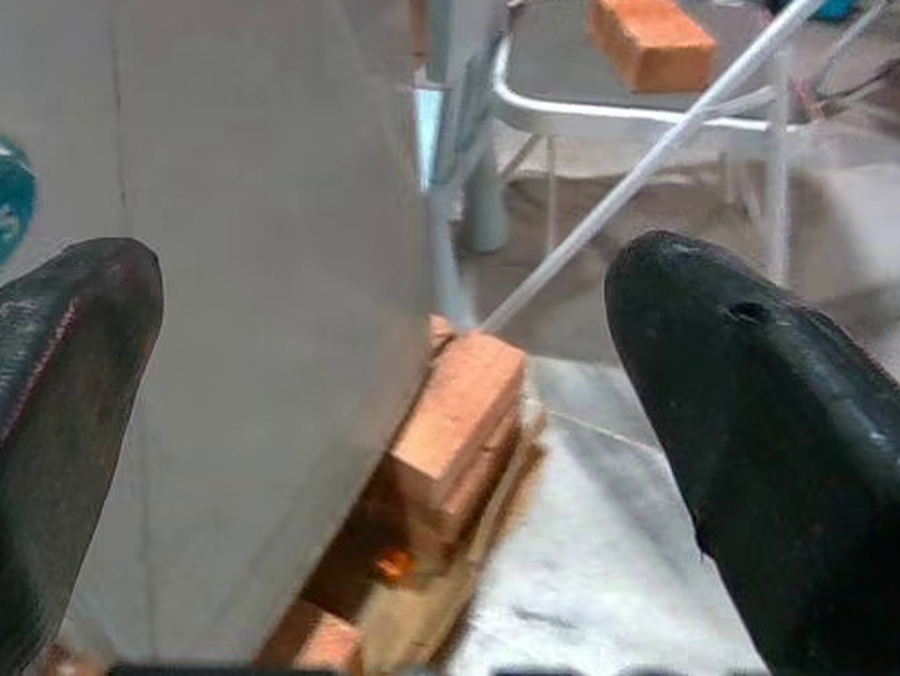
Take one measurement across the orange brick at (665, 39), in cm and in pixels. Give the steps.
Actual span ≈ 15.7 cm
Opposite edges: (594, 39), (712, 39)
Span in pixels = 712 − 594 = 118 px
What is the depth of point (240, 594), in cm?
57.2
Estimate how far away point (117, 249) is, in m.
0.092
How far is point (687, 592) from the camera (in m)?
0.829
